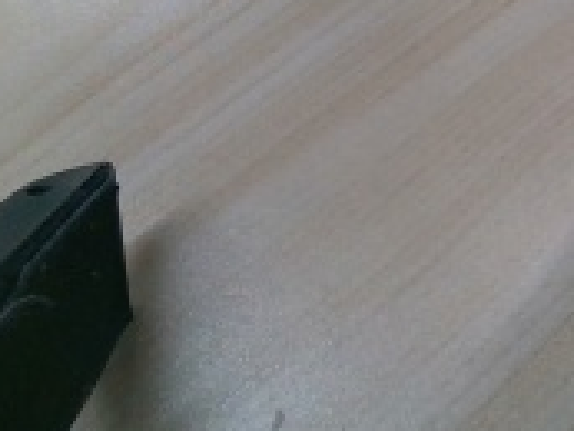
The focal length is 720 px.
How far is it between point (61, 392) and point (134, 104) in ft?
0.178

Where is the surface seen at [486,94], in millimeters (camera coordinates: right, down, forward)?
(33, -20, 116)

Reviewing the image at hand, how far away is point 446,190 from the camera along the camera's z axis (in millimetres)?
110

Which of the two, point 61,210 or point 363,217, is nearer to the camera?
point 61,210

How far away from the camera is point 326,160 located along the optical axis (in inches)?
4.46

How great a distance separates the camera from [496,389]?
97 mm

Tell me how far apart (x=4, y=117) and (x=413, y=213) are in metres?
0.068

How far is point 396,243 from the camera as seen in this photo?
10.7 centimetres

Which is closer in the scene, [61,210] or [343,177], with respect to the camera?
[61,210]

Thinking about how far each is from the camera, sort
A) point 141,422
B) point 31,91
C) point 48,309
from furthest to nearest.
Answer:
point 31,91 > point 141,422 > point 48,309

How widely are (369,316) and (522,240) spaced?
0.084 ft

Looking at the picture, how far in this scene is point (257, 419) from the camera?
0.099 m

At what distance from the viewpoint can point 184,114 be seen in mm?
118

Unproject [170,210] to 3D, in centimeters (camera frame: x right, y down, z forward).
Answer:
(-1.7, -0.1, 11.2)

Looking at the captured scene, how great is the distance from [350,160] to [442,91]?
0.79 inches

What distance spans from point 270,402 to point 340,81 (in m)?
0.052

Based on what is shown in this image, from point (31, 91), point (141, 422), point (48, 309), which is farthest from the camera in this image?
point (31, 91)

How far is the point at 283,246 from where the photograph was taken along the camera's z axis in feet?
0.355

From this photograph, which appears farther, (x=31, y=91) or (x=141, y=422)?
(x=31, y=91)

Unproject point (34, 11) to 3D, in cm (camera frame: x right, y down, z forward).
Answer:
(-4.4, -3.6, 12.9)

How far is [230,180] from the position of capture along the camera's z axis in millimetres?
113

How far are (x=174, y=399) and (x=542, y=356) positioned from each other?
0.051 meters

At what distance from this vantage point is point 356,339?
10.2 centimetres
